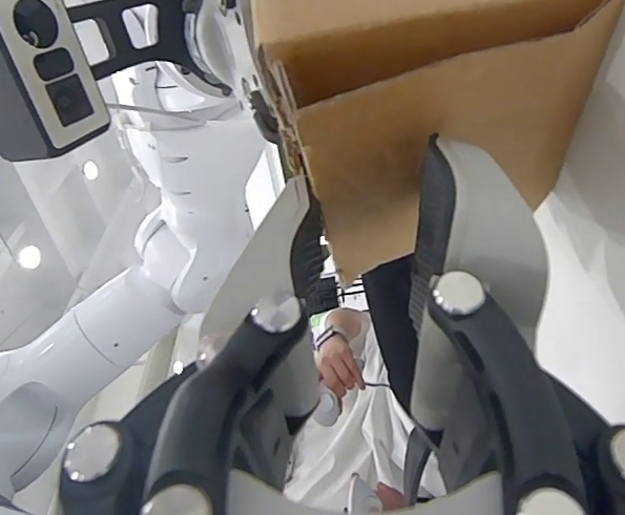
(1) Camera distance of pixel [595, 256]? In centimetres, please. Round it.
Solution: It's about 13 centimetres away.
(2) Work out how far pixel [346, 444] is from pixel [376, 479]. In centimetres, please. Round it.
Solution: I'd say 8 centimetres.
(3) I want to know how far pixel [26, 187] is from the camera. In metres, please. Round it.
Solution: That's 5.22 metres.
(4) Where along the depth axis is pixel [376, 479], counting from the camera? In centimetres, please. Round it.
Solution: Roughly 92 centimetres.
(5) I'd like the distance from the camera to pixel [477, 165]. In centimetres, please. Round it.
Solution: It's 10 centimetres away.
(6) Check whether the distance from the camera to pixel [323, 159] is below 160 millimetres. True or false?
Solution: True.
